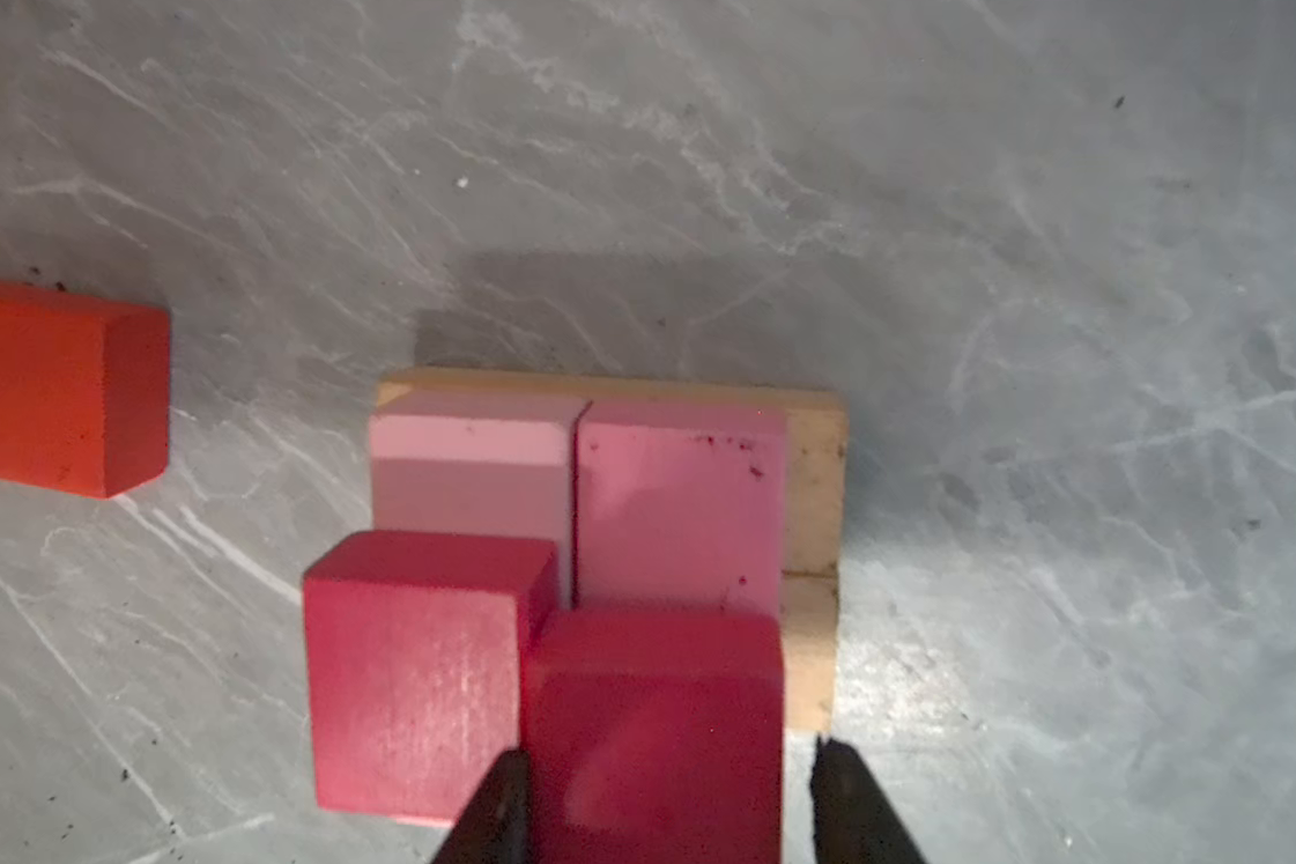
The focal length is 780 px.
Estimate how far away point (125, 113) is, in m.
0.138
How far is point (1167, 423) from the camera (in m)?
0.126
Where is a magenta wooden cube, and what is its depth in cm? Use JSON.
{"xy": [682, 470], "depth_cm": 10.5}
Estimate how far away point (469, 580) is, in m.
0.098
